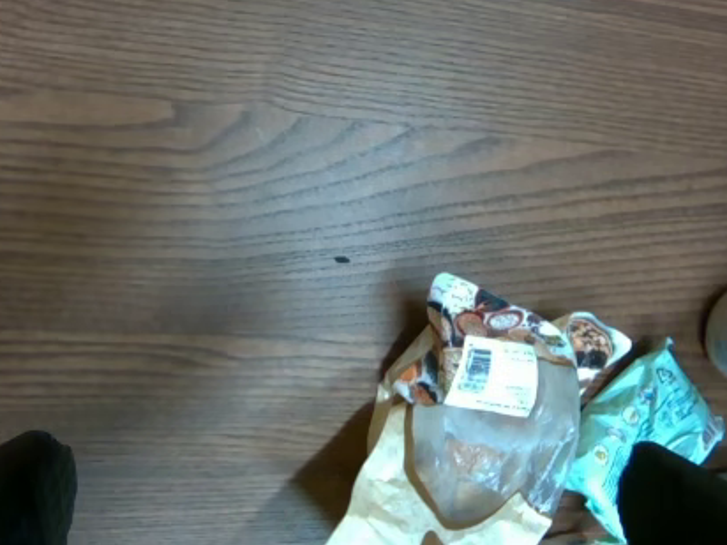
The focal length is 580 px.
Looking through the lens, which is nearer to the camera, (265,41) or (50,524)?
(50,524)

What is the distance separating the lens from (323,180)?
0.319 m

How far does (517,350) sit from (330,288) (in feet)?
0.347

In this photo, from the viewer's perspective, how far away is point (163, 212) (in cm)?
29.9

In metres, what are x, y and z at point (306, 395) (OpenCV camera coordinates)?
(-0.033, 0.070, 0.325)

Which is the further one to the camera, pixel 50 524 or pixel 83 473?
pixel 83 473

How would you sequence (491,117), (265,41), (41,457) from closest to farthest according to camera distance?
1. (41,457)
2. (265,41)
3. (491,117)

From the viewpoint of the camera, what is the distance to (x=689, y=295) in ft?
1.266

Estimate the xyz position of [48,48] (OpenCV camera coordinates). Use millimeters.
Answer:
(-159, -113, 279)

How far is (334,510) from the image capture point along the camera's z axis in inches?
13.15

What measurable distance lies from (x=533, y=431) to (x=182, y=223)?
0.220 meters

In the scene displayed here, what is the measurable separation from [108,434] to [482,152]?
0.861 feet

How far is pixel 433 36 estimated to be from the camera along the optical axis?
0.329 metres

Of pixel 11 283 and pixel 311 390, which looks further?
pixel 311 390

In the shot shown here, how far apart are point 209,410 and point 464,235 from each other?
17.7 cm

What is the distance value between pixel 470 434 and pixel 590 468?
81mm

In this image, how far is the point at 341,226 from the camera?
0.323 metres

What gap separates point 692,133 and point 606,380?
0.170 meters

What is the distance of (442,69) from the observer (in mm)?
332

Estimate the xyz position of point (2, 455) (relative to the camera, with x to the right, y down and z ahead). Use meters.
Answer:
(-0.052, 0.026, 0.080)

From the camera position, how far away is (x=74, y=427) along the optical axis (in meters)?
0.295

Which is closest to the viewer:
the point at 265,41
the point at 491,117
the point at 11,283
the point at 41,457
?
the point at 41,457

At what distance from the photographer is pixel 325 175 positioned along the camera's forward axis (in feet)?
1.045
